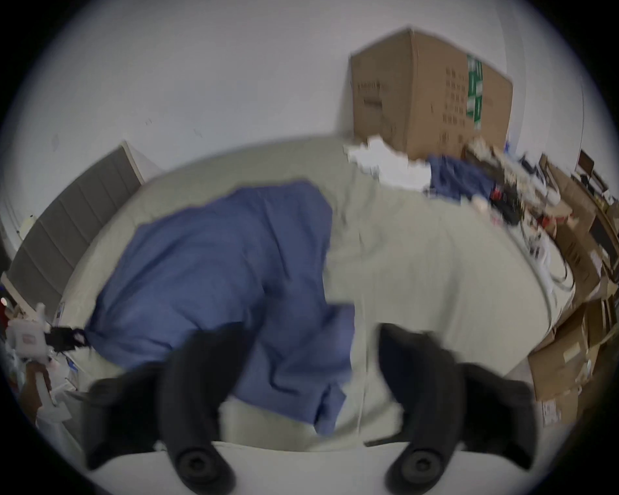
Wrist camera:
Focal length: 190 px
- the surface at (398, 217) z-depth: 362 mm.
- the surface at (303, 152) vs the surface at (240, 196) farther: The surface at (303, 152).
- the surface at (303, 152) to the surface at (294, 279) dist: 615 mm.
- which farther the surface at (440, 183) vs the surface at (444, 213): The surface at (440, 183).
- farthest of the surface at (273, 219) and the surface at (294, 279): The surface at (273, 219).
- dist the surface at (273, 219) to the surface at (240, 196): 140 mm.
